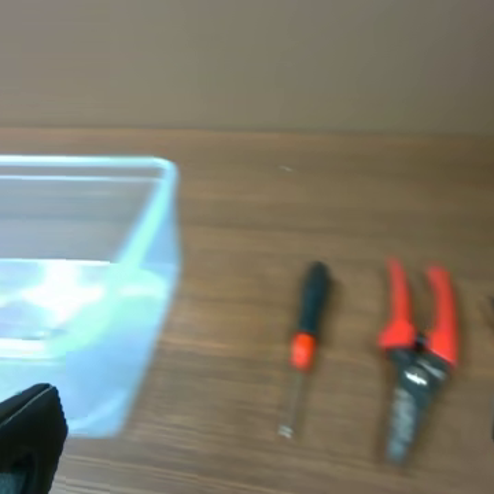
the orange pliers seen at x=420, y=354 left or right of hand ... Right.
lateral move to align with the screwdriver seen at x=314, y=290 ... Right: 2.5 centimetres.
the container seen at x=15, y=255 left or right of hand ... Left.
end effector to the screwdriver axial ... 23.1 centimetres.
the orange pliers seen at x=420, y=354 ahead of fingertips along the gripper's pointing direction ... 17.1 centimetres.
